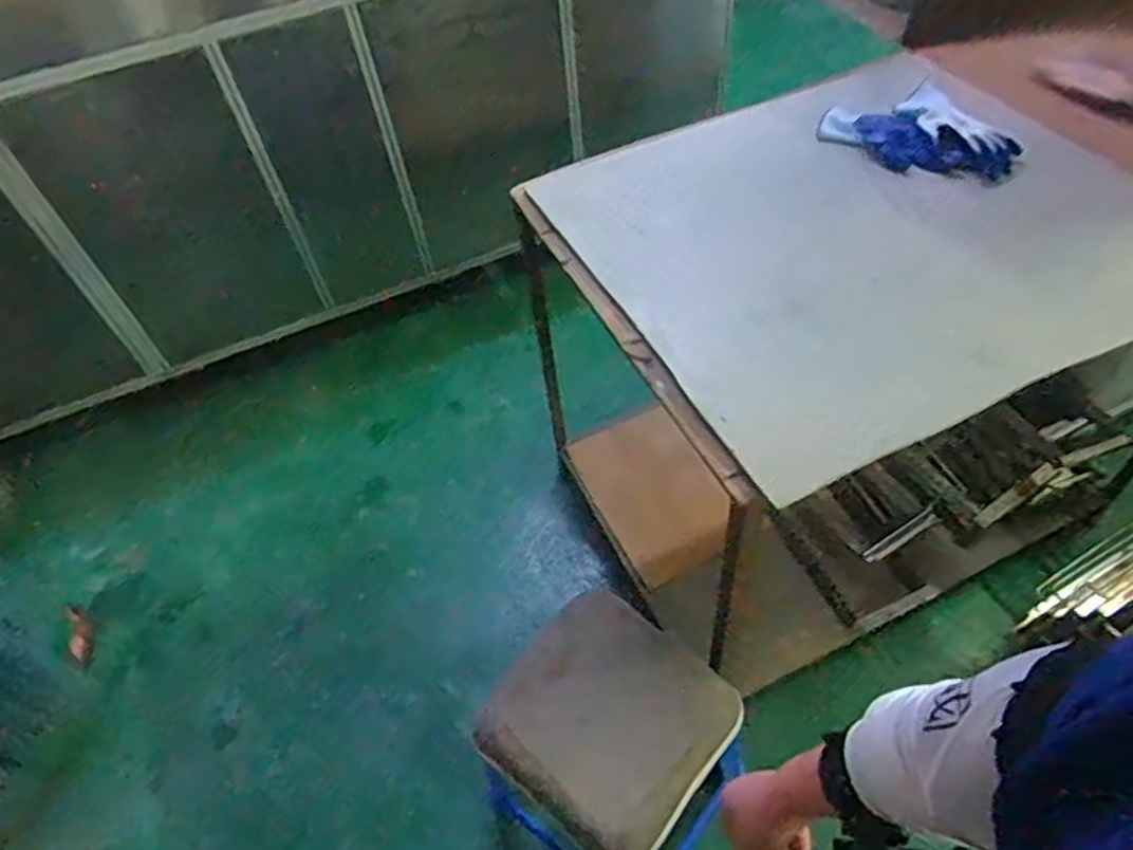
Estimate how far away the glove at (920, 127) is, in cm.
126.1
